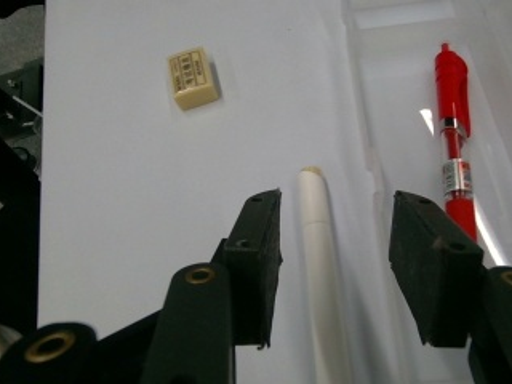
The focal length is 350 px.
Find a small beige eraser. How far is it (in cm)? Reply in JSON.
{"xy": [196, 90], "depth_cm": 19.2}
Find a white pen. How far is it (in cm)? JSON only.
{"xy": [328, 338], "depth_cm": 13.8}
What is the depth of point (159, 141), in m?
0.194
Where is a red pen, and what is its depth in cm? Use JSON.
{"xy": [450, 64], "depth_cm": 17.8}
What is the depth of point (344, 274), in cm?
15.2
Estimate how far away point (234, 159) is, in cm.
18.3
